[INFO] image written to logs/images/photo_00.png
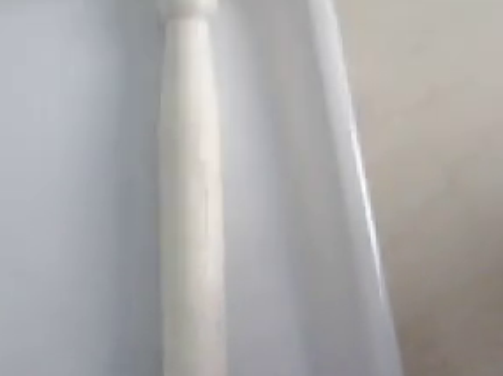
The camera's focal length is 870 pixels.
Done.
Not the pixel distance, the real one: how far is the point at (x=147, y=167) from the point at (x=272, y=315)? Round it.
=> The distance of the point at (x=147, y=167) from the point at (x=272, y=315) is about 5 cm.
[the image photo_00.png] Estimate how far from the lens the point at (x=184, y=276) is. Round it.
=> From the lens, the point at (x=184, y=276) is about 20 cm away.
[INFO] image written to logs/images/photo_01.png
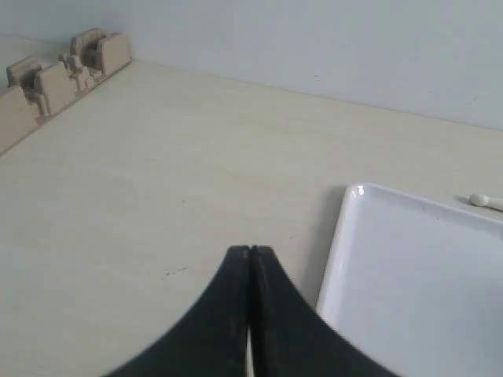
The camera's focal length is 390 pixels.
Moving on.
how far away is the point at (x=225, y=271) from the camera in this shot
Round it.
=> The z-distance from the camera to the point at (x=225, y=271) is 10 cm.
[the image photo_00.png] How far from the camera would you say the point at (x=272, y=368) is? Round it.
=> In camera coordinates, the point at (x=272, y=368) has a depth of 20 cm.
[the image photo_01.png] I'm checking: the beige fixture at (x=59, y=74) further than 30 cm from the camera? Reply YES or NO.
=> YES
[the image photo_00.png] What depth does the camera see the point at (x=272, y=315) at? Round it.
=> The camera sees the point at (x=272, y=315) at a depth of 20 cm.
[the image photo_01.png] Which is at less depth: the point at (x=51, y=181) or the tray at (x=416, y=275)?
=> Between the point at (x=51, y=181) and the tray at (x=416, y=275), the one closer to the camera is the tray at (x=416, y=275).
